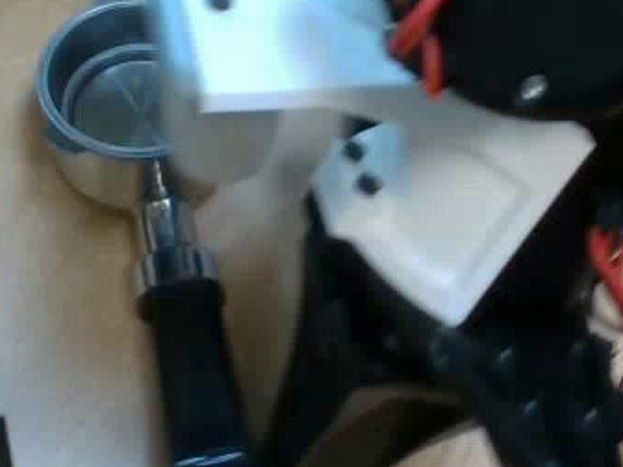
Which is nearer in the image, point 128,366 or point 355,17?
point 355,17

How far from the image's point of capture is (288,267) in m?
0.357

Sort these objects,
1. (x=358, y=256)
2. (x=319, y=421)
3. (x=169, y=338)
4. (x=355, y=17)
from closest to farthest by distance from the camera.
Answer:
(x=355, y=17), (x=358, y=256), (x=319, y=421), (x=169, y=338)

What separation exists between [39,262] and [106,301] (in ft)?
0.076

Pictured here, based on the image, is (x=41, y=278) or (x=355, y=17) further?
(x=41, y=278)

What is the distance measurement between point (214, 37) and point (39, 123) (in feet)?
0.572

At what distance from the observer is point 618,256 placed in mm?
233

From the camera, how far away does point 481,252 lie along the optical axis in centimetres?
22.5

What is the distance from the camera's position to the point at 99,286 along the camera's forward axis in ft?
1.117

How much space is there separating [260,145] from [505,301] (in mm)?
62

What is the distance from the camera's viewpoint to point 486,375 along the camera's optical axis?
8.99 inches

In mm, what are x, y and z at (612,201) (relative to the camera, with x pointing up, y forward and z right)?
(7, 226, 61)

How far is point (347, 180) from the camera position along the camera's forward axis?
0.785 feet

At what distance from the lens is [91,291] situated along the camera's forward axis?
0.339m

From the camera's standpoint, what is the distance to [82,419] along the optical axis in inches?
12.63

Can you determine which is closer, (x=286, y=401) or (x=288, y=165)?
(x=286, y=401)

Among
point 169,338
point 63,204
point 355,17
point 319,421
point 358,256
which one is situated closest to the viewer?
point 355,17

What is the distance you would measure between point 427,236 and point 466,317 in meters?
0.020

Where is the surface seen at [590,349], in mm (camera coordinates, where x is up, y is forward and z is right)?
(-25, 245, 61)

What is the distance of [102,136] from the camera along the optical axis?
0.341m

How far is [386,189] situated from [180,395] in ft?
0.321

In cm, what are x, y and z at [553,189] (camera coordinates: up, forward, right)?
(0.8, 21.6, 4.7)
